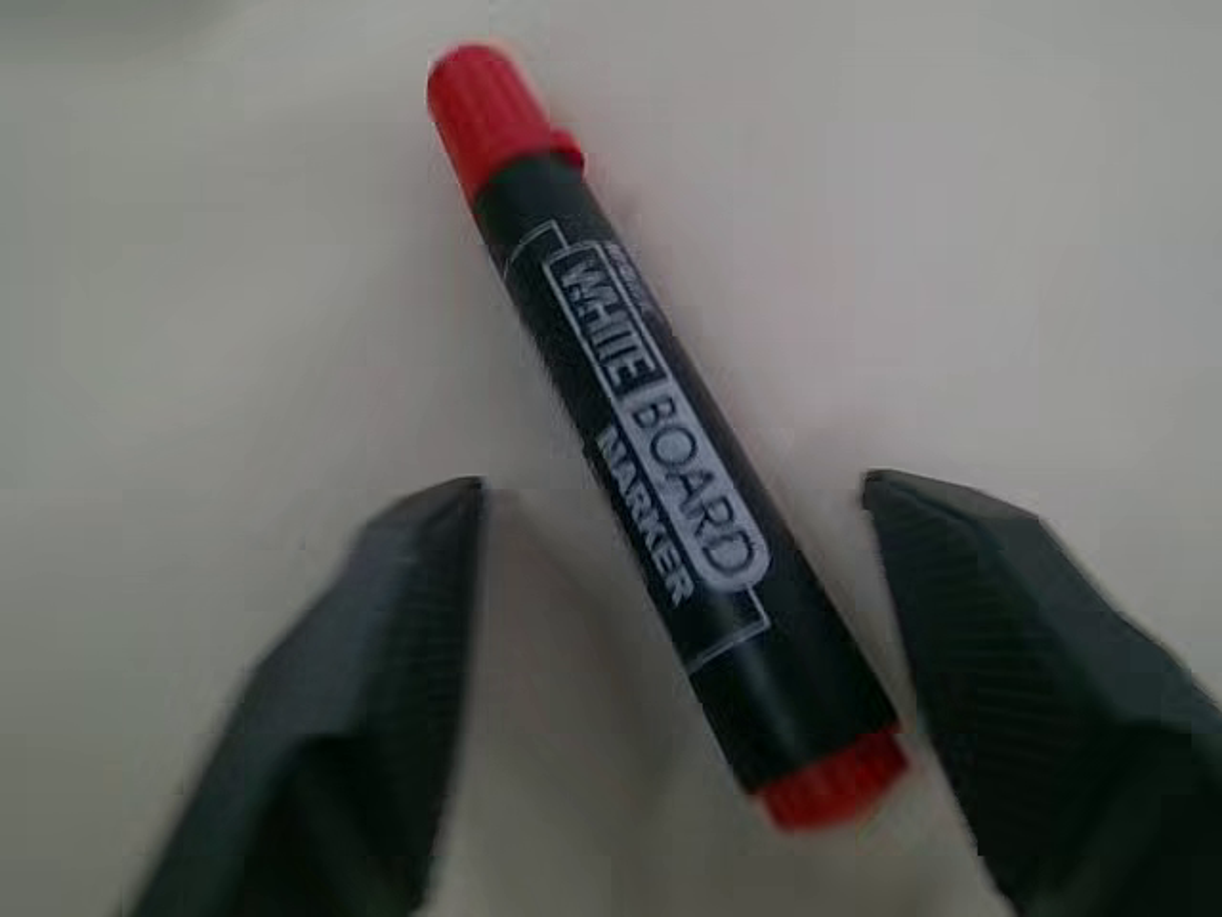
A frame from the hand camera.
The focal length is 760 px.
| the marker @ <799, 711> distance from lens | 79 mm. |
| the marker @ <799, 711> width (real) | 17 mm. |
